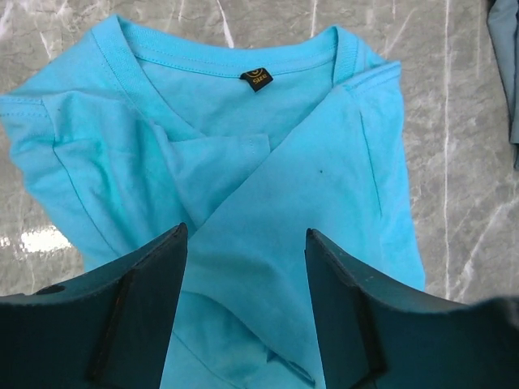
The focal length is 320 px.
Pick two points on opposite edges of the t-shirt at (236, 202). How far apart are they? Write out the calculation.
Physical span ≈ 26.0 cm
Opposite edges: (40, 202), (409, 202)
Apparent span = 409 − 40 = 369 px
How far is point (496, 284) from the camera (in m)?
0.308
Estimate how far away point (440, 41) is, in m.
0.302
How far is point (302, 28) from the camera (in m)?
0.250
